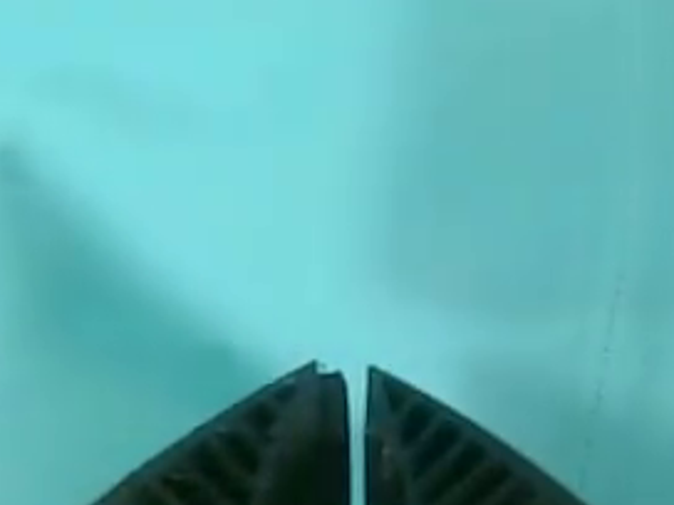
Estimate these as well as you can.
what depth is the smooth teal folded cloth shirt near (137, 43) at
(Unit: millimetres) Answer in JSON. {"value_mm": 165}
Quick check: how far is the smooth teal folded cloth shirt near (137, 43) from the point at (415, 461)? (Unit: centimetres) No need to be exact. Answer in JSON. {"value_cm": 8}
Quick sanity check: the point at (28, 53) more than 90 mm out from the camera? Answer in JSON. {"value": true}
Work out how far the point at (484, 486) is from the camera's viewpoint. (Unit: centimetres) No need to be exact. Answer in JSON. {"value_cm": 11}
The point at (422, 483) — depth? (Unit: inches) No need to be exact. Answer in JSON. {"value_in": 4}
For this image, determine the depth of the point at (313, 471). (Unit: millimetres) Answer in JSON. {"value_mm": 124}
